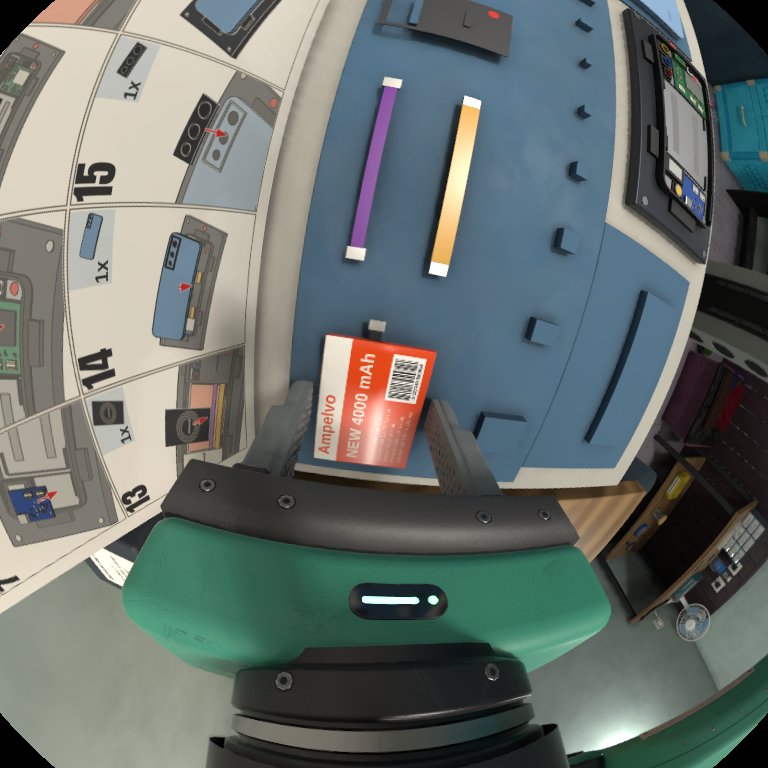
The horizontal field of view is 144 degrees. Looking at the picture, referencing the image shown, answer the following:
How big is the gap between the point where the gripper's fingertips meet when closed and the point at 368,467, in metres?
0.053

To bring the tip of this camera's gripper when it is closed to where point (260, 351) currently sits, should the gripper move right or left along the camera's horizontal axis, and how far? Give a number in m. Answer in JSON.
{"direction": "left", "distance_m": 0.062}

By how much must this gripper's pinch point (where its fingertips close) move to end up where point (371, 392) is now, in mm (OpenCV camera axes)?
(1, -8, -6)

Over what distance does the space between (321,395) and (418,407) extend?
5.2 centimetres

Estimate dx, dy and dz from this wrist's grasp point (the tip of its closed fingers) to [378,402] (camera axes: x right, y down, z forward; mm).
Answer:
(4, -2, -3)

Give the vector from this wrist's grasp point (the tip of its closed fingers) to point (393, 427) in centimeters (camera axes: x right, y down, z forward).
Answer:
(1.3, 1.2, 0.4)

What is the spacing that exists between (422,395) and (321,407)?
0.178 ft

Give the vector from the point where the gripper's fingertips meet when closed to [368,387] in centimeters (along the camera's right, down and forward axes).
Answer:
(-0.1, -1.0, -0.7)

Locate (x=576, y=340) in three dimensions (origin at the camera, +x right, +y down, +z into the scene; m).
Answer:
(0.121, -0.027, 0.165)

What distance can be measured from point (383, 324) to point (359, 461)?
0.272 ft

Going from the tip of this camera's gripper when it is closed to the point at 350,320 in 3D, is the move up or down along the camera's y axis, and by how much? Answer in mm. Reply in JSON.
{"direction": "up", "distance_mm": 45}

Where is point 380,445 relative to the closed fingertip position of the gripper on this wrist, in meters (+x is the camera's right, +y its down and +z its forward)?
(0.005, 0.023, 0.009)

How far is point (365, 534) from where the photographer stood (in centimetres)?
6.2

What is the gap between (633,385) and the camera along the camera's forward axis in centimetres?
17.3

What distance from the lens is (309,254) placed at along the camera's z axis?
138 mm

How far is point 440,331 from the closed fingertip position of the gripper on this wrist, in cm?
5.5

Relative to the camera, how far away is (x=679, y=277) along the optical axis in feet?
0.478

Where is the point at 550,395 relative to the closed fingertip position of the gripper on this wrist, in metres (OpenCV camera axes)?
(0.117, -0.005, 0.016)

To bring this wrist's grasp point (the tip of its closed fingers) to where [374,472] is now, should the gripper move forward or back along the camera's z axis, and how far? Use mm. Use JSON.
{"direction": "forward", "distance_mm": 33}

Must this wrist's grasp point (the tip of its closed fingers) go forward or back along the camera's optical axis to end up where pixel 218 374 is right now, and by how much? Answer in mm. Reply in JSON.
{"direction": "back", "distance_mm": 27}
